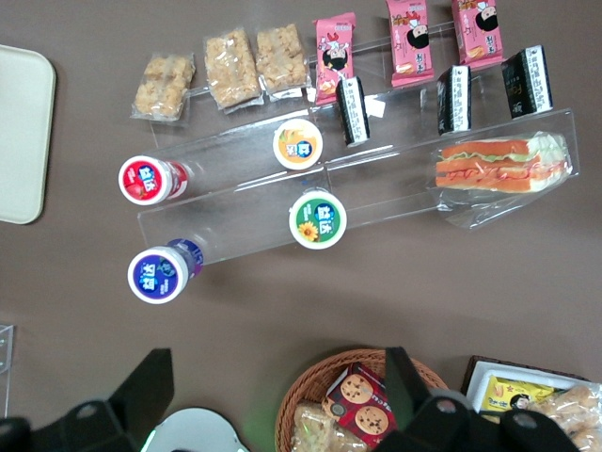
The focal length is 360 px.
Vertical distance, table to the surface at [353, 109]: 0.143 metres
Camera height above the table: 0.574 metres
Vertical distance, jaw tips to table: 0.427 metres
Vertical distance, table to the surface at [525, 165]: 0.250 metres
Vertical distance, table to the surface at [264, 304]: 0.000 metres
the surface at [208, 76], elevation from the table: 0.029 metres
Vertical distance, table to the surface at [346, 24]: 0.065 metres
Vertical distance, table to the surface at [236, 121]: 0.000 metres
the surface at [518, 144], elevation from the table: 0.246 metres
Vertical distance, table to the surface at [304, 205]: 0.232 metres
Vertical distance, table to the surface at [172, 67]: 0.030 metres
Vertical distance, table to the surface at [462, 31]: 0.062 metres
